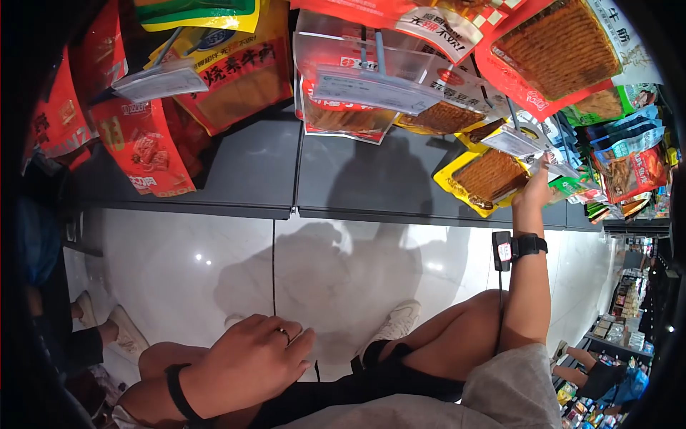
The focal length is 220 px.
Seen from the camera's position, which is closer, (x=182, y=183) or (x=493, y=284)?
(x=182, y=183)

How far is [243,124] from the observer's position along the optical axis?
0.402m

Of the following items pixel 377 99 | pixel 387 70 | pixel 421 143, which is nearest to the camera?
pixel 377 99

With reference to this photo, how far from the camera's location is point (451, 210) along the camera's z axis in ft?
1.703

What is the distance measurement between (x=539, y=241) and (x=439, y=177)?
266 millimetres

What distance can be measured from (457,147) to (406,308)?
0.505 m

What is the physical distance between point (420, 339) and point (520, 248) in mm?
280

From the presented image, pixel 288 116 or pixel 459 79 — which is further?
pixel 288 116

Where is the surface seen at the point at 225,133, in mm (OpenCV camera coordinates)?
(-277, -184, 393)

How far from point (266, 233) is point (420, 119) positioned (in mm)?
486

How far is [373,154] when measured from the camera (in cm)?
46.5

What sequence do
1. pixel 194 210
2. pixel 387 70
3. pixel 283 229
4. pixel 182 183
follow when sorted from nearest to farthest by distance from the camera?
pixel 387 70
pixel 182 183
pixel 194 210
pixel 283 229

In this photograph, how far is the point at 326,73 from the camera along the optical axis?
4.91 inches

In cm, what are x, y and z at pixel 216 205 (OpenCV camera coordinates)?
(-29.3, -2.6, 40.3)

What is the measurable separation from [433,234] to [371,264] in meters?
0.230

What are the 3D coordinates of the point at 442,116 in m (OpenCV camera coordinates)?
(0.167, -0.190, 0.356)

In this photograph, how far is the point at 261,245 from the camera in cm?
57.2

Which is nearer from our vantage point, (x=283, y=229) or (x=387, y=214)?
(x=387, y=214)

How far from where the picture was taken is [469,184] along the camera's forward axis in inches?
17.43

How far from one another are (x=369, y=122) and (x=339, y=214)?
0.198 meters

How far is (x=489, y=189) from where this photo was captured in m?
0.421

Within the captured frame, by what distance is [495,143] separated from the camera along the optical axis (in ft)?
0.663

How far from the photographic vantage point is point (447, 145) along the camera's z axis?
0.517 m
